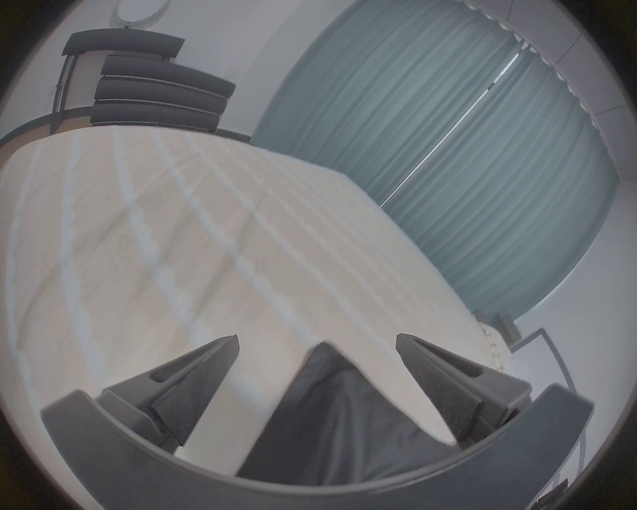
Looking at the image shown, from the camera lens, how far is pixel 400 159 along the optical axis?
1.16 meters

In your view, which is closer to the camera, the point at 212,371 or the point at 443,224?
the point at 212,371

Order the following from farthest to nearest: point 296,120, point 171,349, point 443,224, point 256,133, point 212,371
1. point 256,133
2. point 296,120
3. point 443,224
4. point 171,349
5. point 212,371

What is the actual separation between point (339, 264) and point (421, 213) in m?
1.26

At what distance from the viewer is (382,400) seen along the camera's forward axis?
0.14 metres

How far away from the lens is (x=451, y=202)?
42.27 inches

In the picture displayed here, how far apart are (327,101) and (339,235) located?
1.62 meters

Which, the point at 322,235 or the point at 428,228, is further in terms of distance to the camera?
the point at 428,228

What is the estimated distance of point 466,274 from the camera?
1.15 metres

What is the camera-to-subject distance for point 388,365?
0.19 m

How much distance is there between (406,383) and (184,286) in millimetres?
283

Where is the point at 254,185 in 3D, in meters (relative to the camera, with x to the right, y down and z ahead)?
(-0.116, -0.127, 0.293)

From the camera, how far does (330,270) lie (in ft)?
0.85

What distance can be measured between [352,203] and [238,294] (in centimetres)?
59.4

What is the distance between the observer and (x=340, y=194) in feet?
2.10

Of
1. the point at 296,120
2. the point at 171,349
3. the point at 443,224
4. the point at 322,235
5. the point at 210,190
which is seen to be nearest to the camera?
the point at 171,349

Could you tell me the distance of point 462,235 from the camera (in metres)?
1.09

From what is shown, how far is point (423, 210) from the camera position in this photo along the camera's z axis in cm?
119.4

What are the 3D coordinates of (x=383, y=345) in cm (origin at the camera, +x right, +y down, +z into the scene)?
(9.0, 12.5, 21.3)

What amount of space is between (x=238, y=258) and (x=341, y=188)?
0.64 metres

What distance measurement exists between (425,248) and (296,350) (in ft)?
4.75

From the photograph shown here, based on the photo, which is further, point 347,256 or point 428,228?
point 428,228

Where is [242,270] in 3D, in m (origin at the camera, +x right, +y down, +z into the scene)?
(-0.077, 0.015, 0.165)
